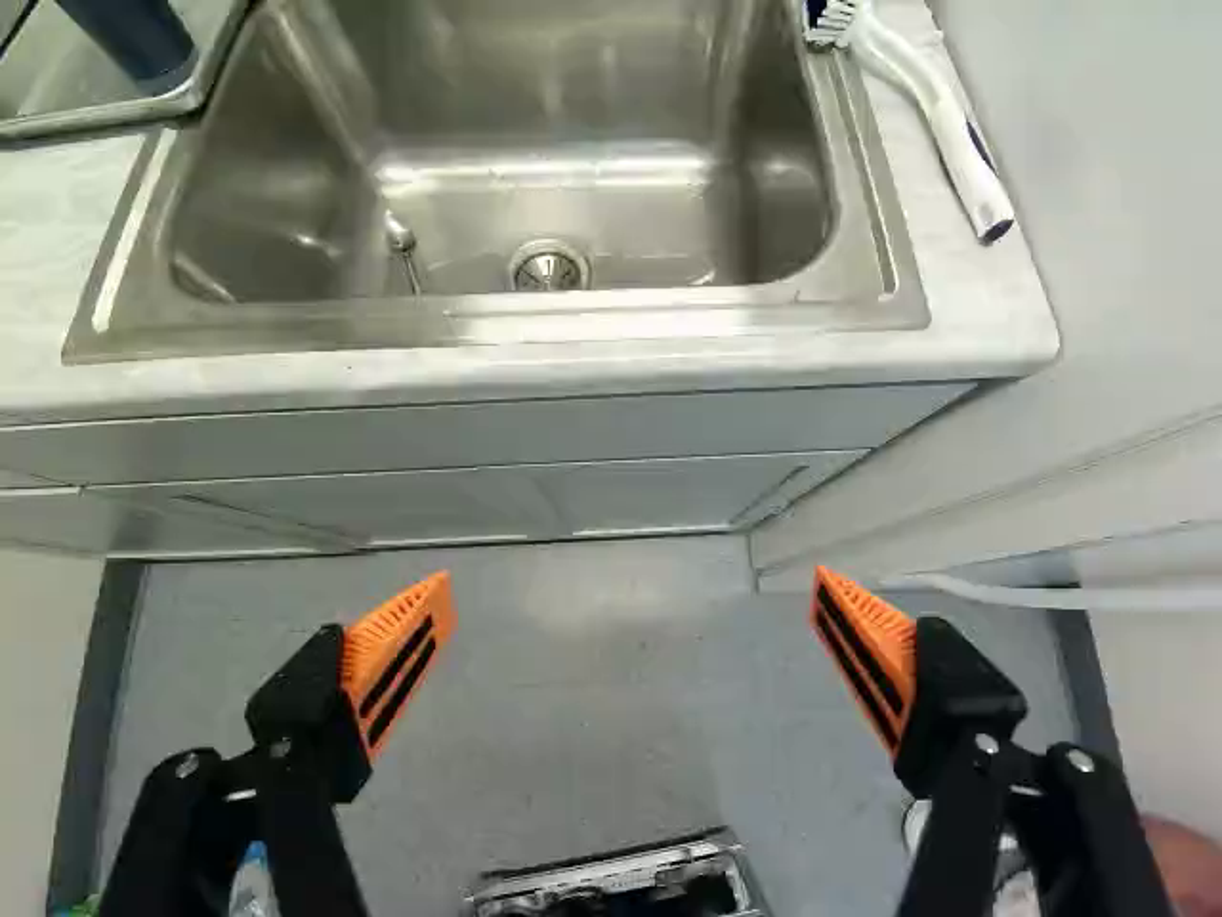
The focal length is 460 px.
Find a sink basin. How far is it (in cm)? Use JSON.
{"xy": [405, 172], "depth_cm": 60.8}
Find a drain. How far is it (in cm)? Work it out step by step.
Pixel: (545, 266)
Edges: (512, 265), (587, 265)
Apparent span = 587 - 512 = 75 px
Real span ≈ 9.9 cm
Distance = focal length * real span / apparent span = 460 * 9.9 / 75 = 60.7 cm
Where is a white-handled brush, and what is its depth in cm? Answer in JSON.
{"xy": [846, 23], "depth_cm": 38.1}
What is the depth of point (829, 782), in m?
1.030
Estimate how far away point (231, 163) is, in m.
0.399
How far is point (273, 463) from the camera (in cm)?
45.2
